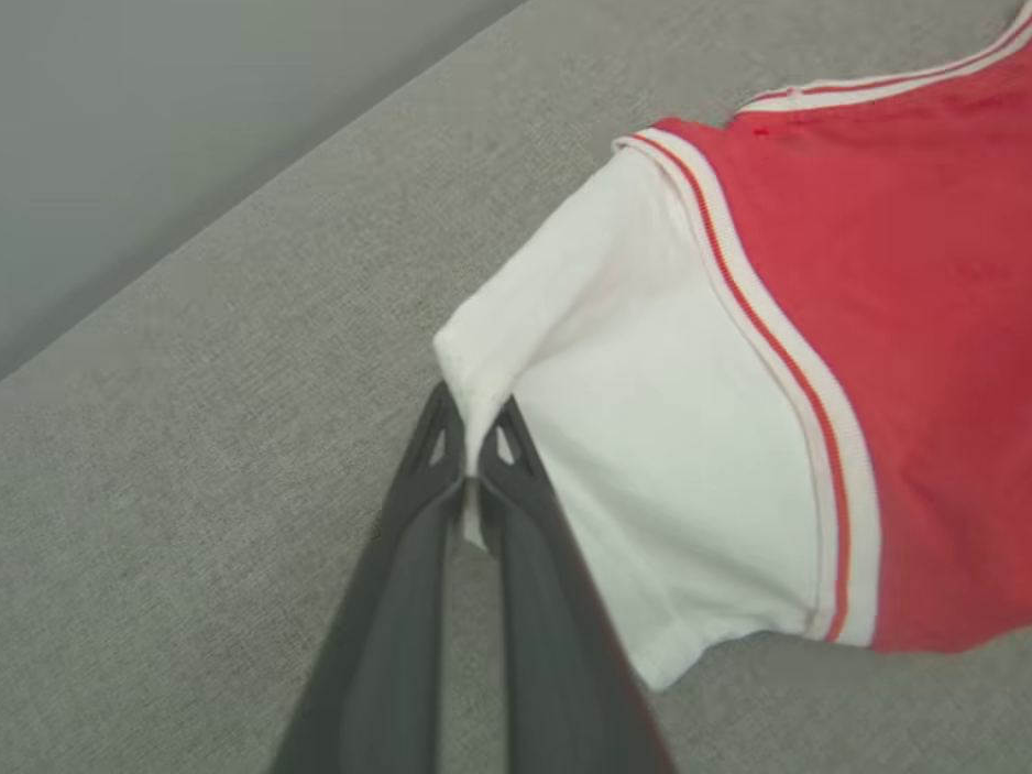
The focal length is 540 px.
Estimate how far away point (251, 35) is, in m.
0.377
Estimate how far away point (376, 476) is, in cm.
18.8
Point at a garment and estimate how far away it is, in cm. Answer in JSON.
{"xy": [811, 329], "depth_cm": 16.4}
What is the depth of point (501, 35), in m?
0.261
